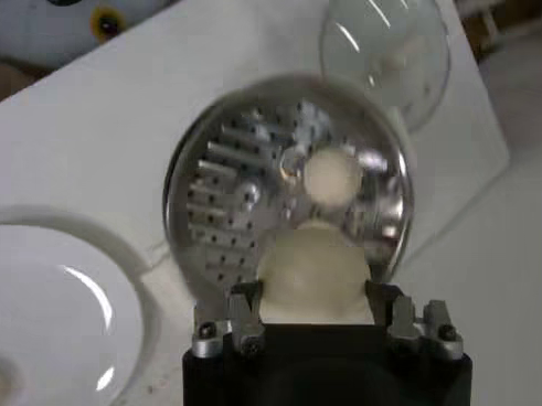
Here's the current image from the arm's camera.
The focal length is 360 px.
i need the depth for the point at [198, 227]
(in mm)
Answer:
432 mm
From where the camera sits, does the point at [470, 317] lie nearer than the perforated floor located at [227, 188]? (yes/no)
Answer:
no
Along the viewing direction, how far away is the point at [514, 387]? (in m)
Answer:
0.414 m
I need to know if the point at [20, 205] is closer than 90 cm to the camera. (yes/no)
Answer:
yes
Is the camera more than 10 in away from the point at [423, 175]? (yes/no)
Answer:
yes
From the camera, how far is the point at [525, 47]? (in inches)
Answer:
49.8 in
